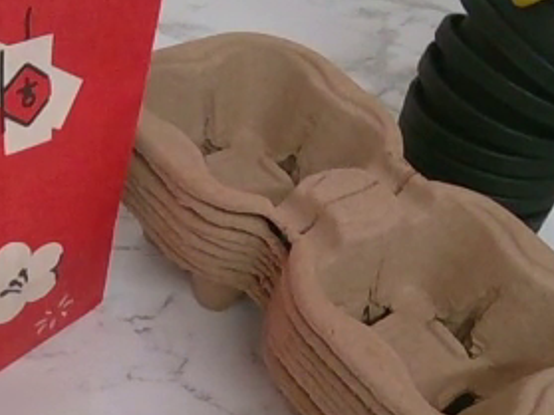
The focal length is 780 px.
The distance between the lens and the spot at (378,320) is 311 millimeters.
As the crow flies, the spot at (72,396) to the spot at (400,10) is 425 millimeters.
The distance from the spot at (491,306) to the spot at (34,116) is 181 millimeters.
The picture puts the spot at (400,10) at a depth of 613 millimeters.
The estimated depth of the spot at (72,396) from the camera is 292 millimeters.
Looking through the camera, the spot at (491,306) is about 300 millimeters away.
A string stretched from the spot at (441,330) to the spot at (104,380) would measure 135 millimeters.
